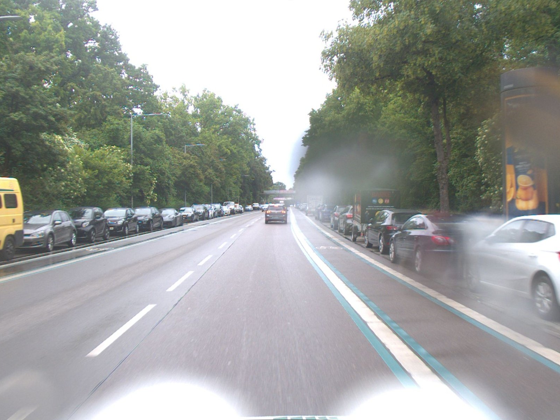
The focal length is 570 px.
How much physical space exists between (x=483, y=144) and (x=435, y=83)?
27.1ft

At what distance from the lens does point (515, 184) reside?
1511cm

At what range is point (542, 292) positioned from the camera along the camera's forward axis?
821 centimetres

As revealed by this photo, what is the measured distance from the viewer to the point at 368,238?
70.3ft

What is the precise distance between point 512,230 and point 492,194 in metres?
20.4

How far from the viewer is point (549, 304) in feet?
26.2

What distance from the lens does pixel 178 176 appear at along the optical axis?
6378 cm

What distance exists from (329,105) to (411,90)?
33.5m

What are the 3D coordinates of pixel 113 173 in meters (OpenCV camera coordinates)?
(-10.67, -2.27, 36.41)

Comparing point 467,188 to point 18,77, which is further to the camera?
point 467,188

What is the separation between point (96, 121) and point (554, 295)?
47011 mm

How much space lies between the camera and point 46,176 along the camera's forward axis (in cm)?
2854

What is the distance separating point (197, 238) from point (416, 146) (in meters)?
30.5

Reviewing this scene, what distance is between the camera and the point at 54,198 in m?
32.6

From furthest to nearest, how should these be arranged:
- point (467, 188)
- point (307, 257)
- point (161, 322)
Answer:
point (467, 188) > point (307, 257) > point (161, 322)

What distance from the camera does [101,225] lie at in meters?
26.6

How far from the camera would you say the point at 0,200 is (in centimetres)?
1713

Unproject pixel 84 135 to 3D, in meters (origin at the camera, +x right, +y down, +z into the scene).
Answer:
(-16.53, -5.99, 47.99)

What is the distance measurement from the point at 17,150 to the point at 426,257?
20046 millimetres

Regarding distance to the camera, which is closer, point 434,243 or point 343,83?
point 434,243

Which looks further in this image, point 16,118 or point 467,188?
point 467,188

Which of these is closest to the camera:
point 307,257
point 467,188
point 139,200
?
point 307,257

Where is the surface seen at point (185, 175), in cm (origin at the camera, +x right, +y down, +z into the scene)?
(-1059, -373, 6351)
